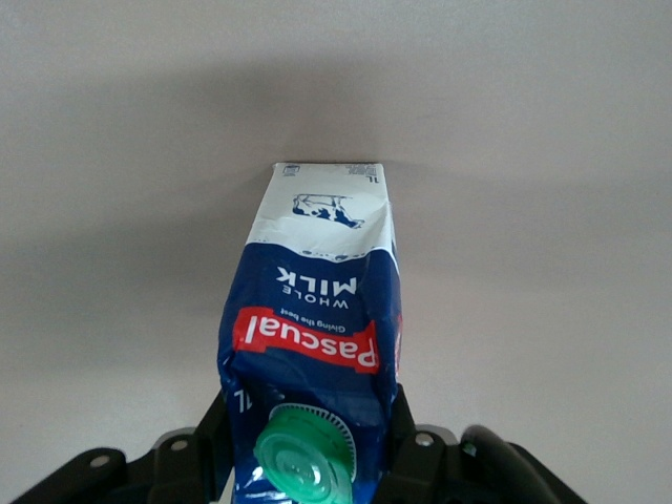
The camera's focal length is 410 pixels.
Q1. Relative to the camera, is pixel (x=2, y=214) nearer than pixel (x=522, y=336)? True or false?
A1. true

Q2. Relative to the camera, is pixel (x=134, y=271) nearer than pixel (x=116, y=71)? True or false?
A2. false

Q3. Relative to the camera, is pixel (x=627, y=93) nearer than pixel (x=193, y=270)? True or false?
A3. true

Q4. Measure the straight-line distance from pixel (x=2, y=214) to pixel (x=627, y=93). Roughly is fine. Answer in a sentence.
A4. The distance is about 44 cm.

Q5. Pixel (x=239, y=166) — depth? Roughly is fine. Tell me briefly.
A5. Approximately 28 cm.

